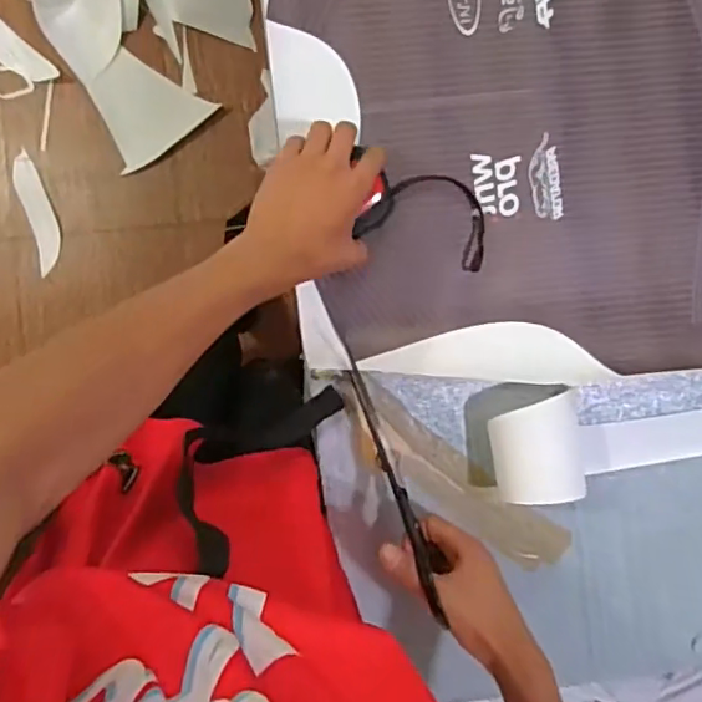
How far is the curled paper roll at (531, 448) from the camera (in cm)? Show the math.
Endpoints: (549, 396), (566, 504)
Physical span ~ 9.6 cm
Span in pixels = sqrt((566 - 549)**2 + (504 - 396)**2) = 109 px
Focal length ~ 690 px
Depth = focal length * physical span / span in pixels = 690 * 9.6 / 109 = 60.8 cm
